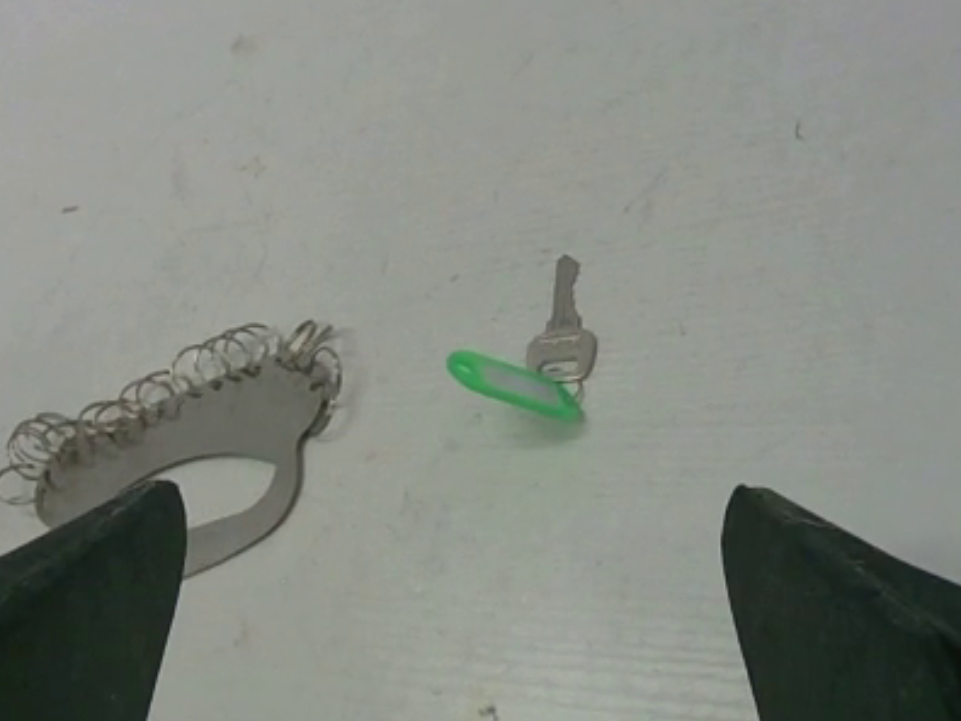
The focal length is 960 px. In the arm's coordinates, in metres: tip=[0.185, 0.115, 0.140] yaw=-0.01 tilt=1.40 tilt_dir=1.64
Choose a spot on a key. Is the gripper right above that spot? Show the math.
Key: at (537, 375)
Spot straight below the gripper: (688, 690)
Error right in the image ≈ -0.035 m
Error up in the image ≈ 0.102 m
Image right, in the arm's axes = (cos(yaw), sin(yaw)) = (cos(-0.01), sin(-0.01)) = (1.000, -0.010)
Image up, in the arm's axes = (-sin(yaw), cos(yaw)) = (0.010, 1.000)
Move = error right × image right + error up × image up = -0.035 × (1.000, -0.010) + 0.102 × (0.010, 1.000) = (-0.034, 0.102) m
New position = tip + move = (0.185, 0.115) + (-0.034, 0.102) = (0.151, 0.217) m
Length of the move = √((-0.034)² + 0.102²) = 0.108 m
Lined up (within 0.02 m)? 0.108 ≥ 0.02, so no
